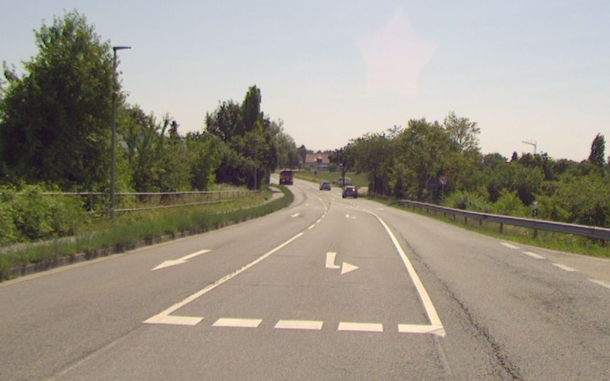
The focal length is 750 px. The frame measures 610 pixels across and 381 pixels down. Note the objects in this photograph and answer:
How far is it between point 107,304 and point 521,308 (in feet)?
17.5

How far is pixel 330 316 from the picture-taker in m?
8.80

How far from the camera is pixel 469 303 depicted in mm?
10147

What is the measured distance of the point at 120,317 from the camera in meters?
8.59

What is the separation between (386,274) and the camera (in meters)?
13.3

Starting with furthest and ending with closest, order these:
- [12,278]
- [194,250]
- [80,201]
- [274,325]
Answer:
[80,201], [194,250], [12,278], [274,325]

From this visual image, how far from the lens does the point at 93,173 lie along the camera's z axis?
25.6m

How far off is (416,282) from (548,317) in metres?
3.28

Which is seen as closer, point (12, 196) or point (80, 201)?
point (12, 196)

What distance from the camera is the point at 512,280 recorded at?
42.5ft

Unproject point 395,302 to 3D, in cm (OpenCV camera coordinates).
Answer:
(120, 143, 996)

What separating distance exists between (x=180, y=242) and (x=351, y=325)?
13141 mm

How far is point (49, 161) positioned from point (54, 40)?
4.25 meters

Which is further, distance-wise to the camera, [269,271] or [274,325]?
[269,271]

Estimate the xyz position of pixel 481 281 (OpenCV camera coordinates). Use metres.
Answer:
(2.96, 1.46, 12.60)

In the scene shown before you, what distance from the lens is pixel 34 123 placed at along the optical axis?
24709 mm

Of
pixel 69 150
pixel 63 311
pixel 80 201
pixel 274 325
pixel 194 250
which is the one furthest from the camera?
pixel 69 150

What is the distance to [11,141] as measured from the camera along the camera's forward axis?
26288 mm

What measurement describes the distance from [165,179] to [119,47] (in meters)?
13.0

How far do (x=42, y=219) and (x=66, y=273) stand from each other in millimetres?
6686

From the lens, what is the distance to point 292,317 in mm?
8654

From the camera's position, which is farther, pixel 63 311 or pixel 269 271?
pixel 269 271

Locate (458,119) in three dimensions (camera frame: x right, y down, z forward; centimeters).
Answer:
(1376, -619, 6801)
